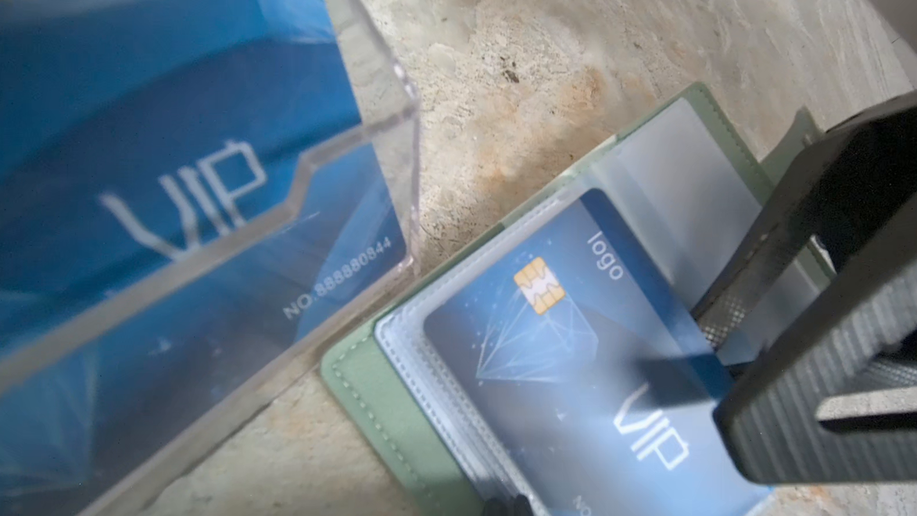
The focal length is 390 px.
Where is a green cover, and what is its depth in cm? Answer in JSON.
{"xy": [364, 382], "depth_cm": 9.0}
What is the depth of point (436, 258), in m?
0.113
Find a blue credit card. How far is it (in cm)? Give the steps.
Location: (550, 336)
Opposite edges: (517, 466), (703, 336)
Apparent size = sqrt((703 - 517)**2 + (466 - 336)**2) = 227 px
Real size ~ 5.5 cm
Distance = focal length * real size / apparent size = 390 * 5.5 / 227 = 9.4 cm
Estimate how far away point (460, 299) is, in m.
0.094
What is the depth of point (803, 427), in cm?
7.0
